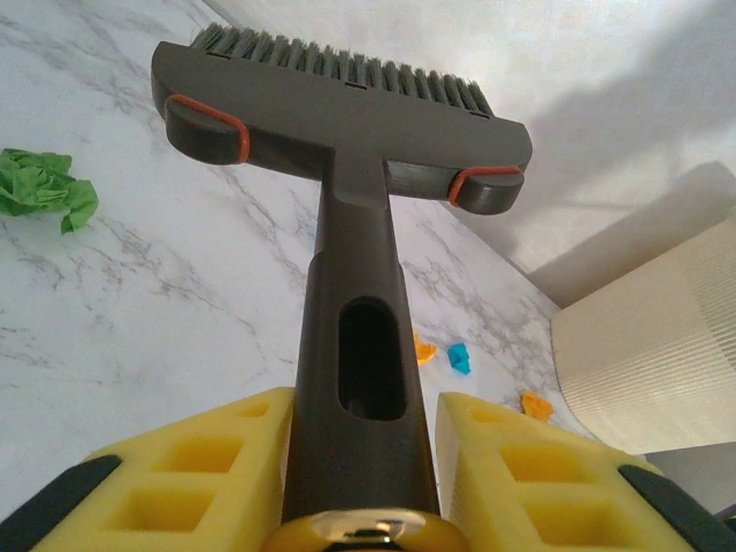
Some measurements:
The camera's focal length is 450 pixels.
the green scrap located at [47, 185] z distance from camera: 257 mm.
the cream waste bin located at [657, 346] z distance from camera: 546 mm.
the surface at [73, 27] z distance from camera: 364 mm.
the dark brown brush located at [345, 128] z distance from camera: 148 mm.
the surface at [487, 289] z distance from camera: 630 mm.
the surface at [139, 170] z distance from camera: 341 mm.
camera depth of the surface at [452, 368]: 488 mm.
